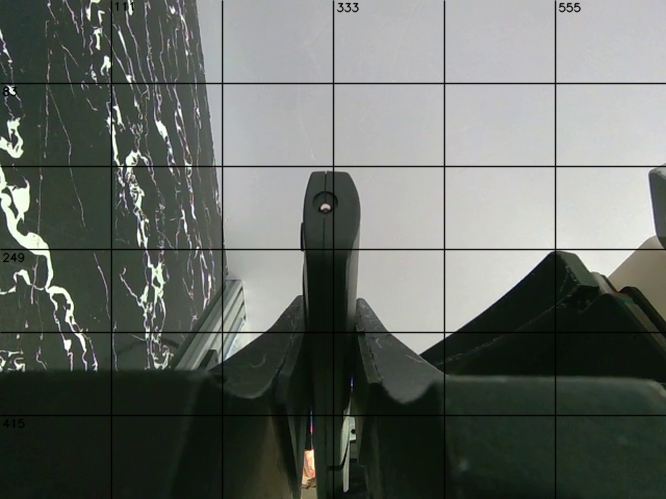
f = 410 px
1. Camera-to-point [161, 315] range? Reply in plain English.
About 41.1 cm.
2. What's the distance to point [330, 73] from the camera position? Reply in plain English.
Point [330, 73] sits about 63.4 cm away.
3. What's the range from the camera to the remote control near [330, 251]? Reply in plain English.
About 9.0 cm from the camera.
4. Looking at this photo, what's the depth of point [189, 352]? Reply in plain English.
49.5 cm.
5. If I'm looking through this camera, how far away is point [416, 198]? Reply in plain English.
Looks like 70.2 cm.
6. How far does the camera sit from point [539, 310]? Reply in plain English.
Maybe 16.0 cm.
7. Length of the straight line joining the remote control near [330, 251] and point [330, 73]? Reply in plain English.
Just about 61.2 cm.
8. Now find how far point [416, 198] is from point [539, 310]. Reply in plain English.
I get 55.8 cm.
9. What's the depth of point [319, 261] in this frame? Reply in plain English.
About 9.1 cm from the camera.
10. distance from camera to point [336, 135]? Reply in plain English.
66.5 cm or so.
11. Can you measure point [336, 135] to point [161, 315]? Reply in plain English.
Close to 40.3 cm.
